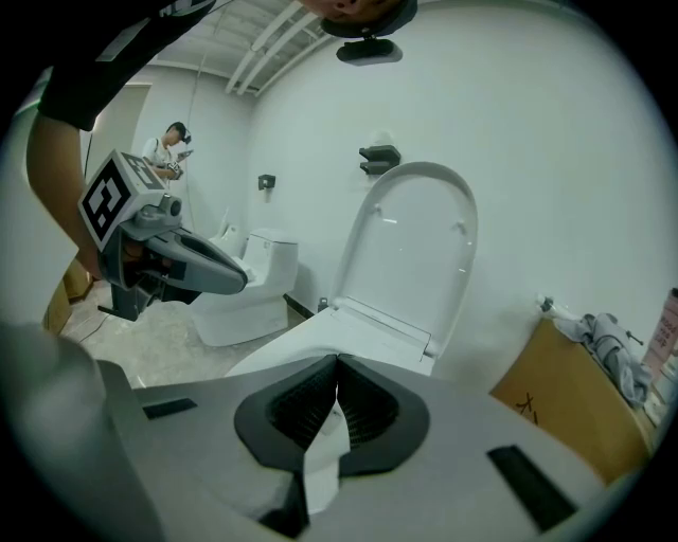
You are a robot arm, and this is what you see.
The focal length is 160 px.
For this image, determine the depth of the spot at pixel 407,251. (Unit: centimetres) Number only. 45.2
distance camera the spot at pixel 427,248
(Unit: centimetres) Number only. 41.8
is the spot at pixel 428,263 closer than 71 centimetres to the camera yes
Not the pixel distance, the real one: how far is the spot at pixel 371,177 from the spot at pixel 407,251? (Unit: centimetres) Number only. 47.0
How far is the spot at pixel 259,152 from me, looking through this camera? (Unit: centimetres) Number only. 140.2
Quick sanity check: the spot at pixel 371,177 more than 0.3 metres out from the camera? yes
